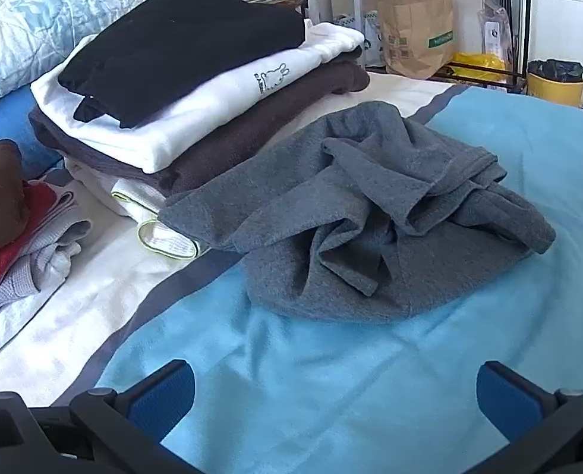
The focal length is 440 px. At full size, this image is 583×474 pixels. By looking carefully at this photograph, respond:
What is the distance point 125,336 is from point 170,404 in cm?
21.8

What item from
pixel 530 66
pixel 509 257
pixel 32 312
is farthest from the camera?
pixel 530 66

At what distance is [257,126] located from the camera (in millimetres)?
422

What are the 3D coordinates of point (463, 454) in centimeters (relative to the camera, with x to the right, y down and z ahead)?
(9.0, 11.6, 20.2)

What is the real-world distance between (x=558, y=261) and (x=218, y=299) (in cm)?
26.7

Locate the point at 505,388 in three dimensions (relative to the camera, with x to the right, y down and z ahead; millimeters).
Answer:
(60, 43, 109)

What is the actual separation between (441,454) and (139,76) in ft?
1.228

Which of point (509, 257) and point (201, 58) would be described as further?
point (201, 58)

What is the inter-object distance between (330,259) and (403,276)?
4.9cm

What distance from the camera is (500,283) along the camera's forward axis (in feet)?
0.969

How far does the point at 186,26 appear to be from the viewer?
0.415m

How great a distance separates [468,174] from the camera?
0.996ft

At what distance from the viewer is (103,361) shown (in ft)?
0.991

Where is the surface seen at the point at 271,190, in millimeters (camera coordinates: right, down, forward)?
(-17, -40, 377)

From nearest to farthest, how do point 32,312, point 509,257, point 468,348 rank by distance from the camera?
point 468,348, point 509,257, point 32,312

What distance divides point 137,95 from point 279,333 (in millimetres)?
235

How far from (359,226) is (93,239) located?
299 mm

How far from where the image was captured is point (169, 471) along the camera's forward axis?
0.064 m

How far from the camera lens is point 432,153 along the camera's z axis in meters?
0.335

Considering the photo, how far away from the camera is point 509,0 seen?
151.6 centimetres

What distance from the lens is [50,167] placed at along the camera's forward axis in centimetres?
60.4

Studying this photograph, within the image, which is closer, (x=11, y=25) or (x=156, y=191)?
(x=156, y=191)

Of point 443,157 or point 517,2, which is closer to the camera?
point 443,157
